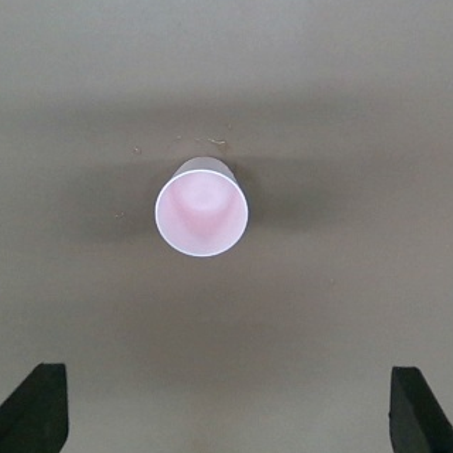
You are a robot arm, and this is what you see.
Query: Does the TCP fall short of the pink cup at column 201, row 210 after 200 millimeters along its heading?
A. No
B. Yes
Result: B
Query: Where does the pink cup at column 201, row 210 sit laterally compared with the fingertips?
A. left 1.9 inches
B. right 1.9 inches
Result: A
